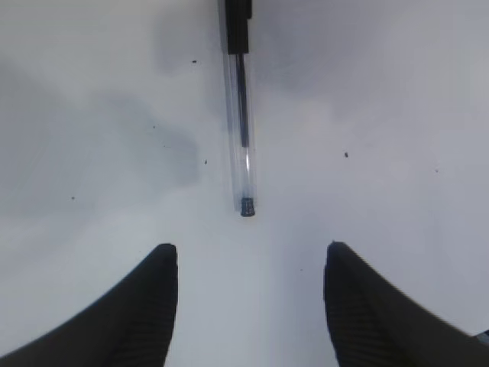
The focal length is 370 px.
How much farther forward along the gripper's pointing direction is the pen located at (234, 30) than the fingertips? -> 9.2 cm.
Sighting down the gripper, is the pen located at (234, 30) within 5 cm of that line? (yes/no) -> No.
